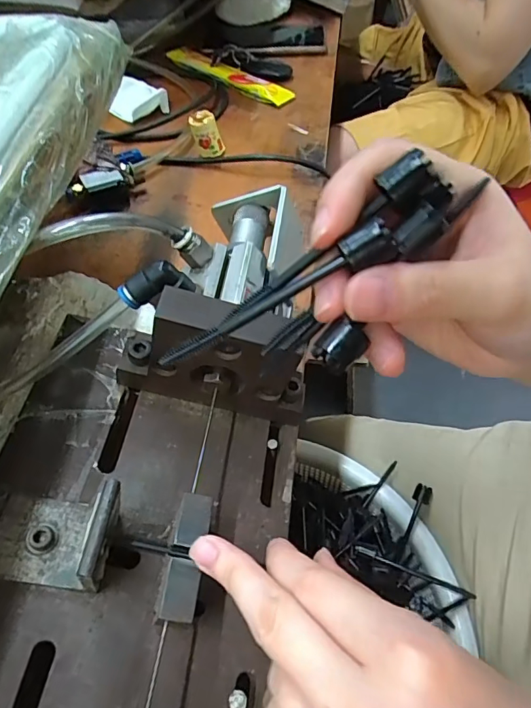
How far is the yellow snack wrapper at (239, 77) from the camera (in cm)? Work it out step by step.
Edges: (168, 52), (292, 101)
Real span ≈ 16.6 cm
Apparent span = √((292 - 168)² + (101 - 52)²) = 133 px
Focal length ≈ 470 px
Depth = focal length · real span / apparent span = 470 · 16.6 / 133 = 58.7 cm
